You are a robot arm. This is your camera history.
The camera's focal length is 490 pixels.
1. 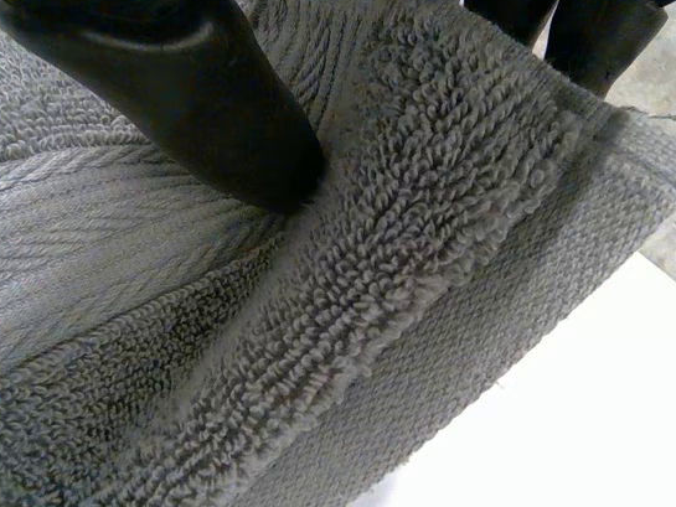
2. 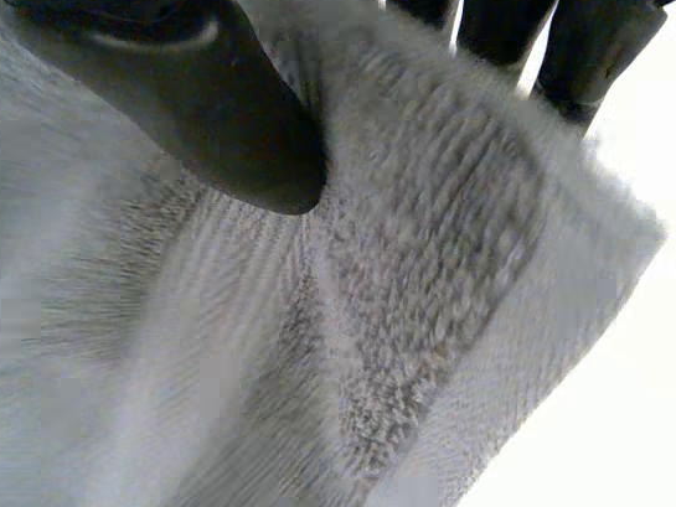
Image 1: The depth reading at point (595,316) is 39 cm.
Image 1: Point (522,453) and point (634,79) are 43 cm apart.
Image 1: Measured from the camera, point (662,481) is 32 cm away.
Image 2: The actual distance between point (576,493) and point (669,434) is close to 10 cm.
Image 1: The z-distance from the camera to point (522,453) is 30 cm.
